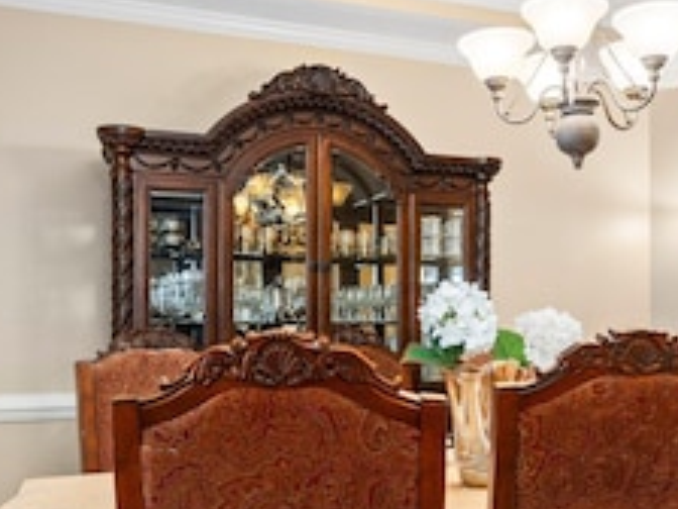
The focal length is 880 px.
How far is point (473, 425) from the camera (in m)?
2.176
